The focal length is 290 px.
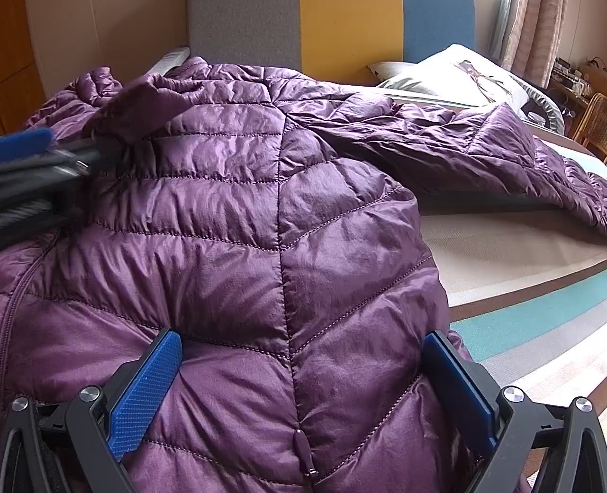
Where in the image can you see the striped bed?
[563,338]

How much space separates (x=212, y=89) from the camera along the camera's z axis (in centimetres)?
16.4

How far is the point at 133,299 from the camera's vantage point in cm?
10.1

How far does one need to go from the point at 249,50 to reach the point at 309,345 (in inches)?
37.21

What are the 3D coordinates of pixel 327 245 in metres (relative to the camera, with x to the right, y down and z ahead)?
(0.009, 0.000, 0.110)

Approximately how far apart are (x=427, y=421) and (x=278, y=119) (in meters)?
0.162

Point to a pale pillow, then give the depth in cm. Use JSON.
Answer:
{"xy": [445, 73], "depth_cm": 57.4}

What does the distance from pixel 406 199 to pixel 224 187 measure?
8.5cm

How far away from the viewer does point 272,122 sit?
15.3cm

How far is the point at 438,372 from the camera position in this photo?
89mm

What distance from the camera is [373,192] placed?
0.423ft

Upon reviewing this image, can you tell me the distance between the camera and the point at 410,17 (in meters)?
0.747

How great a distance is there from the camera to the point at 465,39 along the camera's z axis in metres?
0.810

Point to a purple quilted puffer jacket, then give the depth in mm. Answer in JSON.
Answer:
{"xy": [255, 219], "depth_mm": 116}

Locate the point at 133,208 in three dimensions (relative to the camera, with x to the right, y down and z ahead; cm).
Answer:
(-8.0, -1.8, 12.0)

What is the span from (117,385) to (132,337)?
0.099 feet

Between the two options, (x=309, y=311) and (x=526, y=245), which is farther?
(x=526, y=245)

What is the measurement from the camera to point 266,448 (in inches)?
2.82

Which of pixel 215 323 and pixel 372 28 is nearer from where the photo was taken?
pixel 215 323

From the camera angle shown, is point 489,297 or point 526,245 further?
point 526,245
